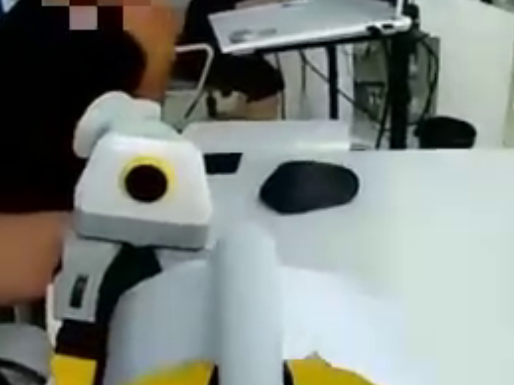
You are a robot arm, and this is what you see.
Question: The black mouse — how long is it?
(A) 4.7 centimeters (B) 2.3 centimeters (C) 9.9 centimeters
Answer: C

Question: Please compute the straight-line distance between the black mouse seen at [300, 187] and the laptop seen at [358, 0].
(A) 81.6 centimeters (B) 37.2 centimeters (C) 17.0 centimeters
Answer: B

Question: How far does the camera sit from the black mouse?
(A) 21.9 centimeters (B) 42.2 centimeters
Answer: B

